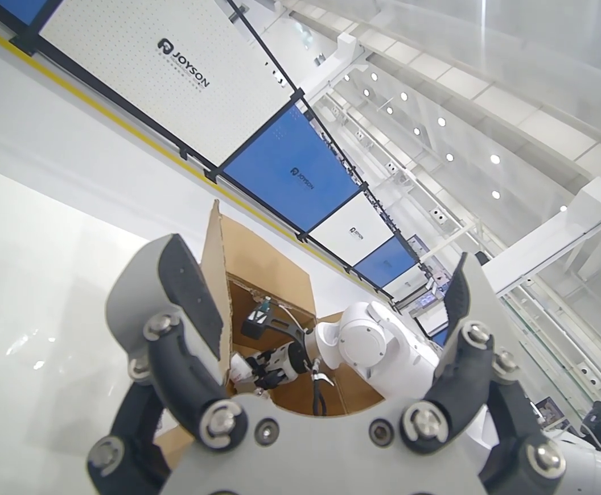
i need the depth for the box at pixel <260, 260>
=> The distance between the lens and the box at pixel <260, 260> is 21.6 in.
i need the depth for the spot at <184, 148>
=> The distance between the lens and the spot at <184, 148> is 94.1 in.
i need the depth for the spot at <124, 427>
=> The distance between the lens and the spot at <124, 427> is 3.0 in.
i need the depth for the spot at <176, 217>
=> The distance between the lens and the spot at <176, 217> is 73.7 in.
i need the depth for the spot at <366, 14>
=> The distance between the lens and the spot at <366, 14> is 222.4 in.
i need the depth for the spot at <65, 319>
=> The distance between the lens and the spot at <65, 319> is 15.2 in.
